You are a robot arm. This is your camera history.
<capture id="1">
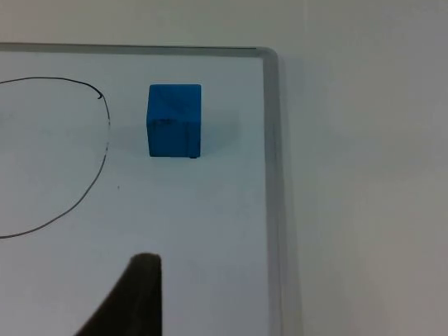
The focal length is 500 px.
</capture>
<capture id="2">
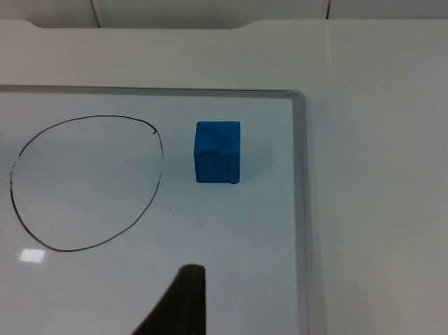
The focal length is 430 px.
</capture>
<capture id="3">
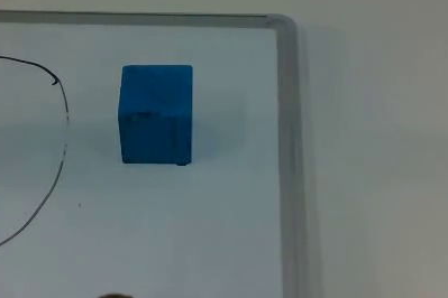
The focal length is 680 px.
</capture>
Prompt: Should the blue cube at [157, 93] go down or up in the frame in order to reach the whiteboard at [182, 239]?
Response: down

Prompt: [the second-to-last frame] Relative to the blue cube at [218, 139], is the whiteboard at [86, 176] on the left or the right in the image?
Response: left

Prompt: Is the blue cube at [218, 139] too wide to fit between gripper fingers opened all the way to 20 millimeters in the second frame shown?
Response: yes

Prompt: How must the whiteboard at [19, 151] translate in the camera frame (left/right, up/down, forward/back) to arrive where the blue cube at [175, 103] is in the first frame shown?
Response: right by 154 millimeters; up by 44 millimeters; back by 39 millimeters

